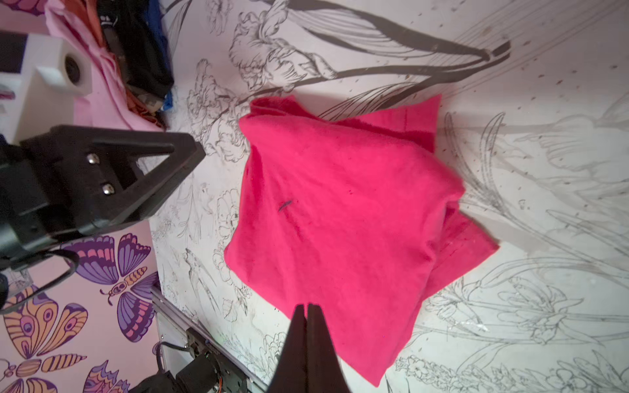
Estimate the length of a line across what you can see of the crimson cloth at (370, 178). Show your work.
True size ≈ 24.6 cm
Opposite edges: (265, 299), (439, 101)
Size in pixels = √((439 - 265)² + (299 - 101)²) = 264 px
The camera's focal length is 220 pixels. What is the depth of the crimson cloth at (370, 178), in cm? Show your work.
Distance = focal length × true size / size in pixels = 220 × 24.6 / 264 = 20.5 cm
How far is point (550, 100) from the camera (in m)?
0.13
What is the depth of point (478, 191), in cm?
16.0
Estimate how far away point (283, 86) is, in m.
0.24
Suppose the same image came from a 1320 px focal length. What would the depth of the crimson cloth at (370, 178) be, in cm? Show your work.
Distance = focal length × true size / size in pixels = 1320 × 24.6 / 264 = 123.0 cm
